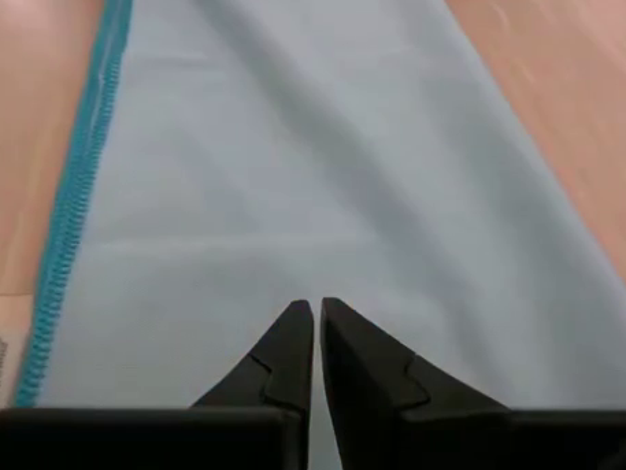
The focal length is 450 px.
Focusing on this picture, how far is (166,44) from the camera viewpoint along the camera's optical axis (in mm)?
201

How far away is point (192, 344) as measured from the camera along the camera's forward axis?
0.121m

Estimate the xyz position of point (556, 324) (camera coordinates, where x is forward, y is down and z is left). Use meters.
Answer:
(0.136, 0.026, -0.070)

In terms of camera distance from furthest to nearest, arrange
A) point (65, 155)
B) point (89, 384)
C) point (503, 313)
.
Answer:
point (65, 155) → point (503, 313) → point (89, 384)

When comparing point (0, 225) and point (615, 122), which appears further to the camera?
point (615, 122)

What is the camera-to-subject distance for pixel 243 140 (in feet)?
0.554

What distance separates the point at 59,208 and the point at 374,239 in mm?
107

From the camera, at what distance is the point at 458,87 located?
19.8 centimetres

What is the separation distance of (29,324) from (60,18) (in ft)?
0.545

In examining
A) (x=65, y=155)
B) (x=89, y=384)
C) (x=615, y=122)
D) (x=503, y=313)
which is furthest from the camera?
(x=615, y=122)

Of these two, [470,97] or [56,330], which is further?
[470,97]

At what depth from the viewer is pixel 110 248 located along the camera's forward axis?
0.137 metres

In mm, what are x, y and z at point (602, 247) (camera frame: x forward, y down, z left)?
(154, 4, -94)

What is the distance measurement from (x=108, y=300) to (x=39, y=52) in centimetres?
13.9

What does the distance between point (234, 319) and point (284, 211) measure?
42 millimetres

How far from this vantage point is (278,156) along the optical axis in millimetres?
165

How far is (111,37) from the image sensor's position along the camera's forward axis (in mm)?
202

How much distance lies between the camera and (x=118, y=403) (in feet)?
0.361

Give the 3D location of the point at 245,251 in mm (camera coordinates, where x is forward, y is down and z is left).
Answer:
(140, 5, 22)

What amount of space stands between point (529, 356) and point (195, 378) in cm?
9.3

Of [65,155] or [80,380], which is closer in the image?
[80,380]

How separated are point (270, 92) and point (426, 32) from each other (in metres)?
0.089

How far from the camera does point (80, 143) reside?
162 millimetres
